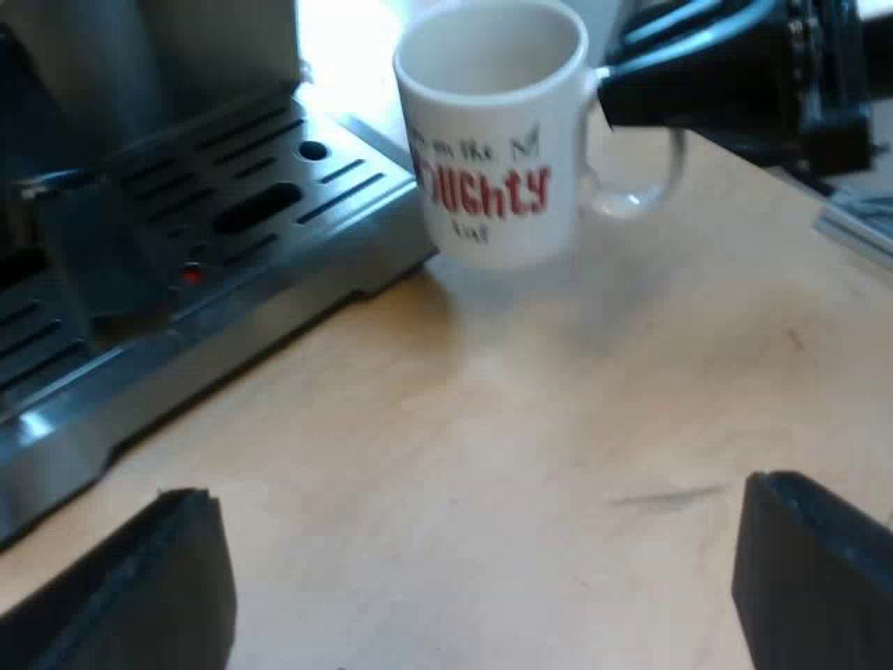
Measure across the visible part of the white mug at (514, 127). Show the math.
Physical size ≈ 7.5 cm
Endpoints: (410, 148), (588, 113)
Apparent size = √((588 - 410)² + (148 - 113)²) = 181 px
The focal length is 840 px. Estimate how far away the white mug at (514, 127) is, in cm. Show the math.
Distance from the camera = focal length × physical size / apparent size = 840 × 7.5 / 181 = 34.8 cm
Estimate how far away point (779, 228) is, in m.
0.60
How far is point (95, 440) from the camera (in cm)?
35.6
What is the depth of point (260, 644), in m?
0.35
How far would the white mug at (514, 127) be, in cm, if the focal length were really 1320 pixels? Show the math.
Distance from the camera = focal length × physical size / apparent size = 1320 × 7.5 / 181 = 54.7 cm
